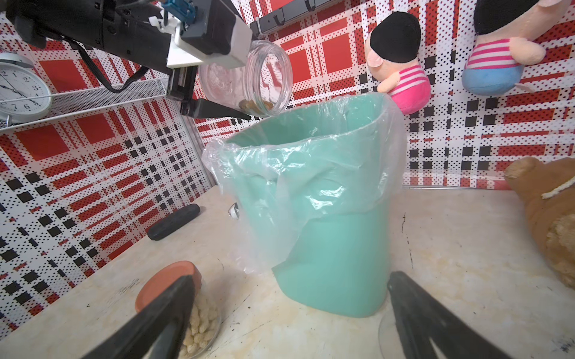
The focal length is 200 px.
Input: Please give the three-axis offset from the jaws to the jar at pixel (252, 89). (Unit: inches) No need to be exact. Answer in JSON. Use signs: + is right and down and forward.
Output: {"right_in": -2, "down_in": -3, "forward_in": 8}
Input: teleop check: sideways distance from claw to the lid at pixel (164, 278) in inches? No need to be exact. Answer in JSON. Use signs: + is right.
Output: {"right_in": -7}
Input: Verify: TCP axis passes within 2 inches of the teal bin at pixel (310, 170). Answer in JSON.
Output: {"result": true}
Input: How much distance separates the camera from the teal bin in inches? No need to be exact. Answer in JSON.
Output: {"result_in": 7}
